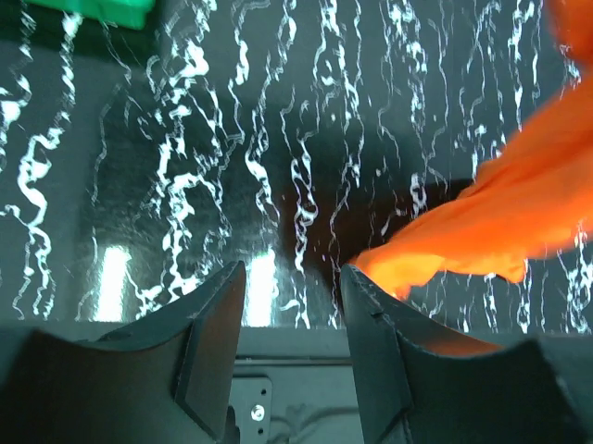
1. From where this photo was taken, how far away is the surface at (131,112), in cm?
38.0 cm
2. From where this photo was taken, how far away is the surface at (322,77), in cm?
45.5 cm
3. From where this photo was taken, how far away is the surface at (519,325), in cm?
51.4 cm
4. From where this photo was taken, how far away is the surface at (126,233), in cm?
36.7 cm
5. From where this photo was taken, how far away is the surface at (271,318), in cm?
40.5 cm
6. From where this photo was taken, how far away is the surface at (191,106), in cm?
40.0 cm
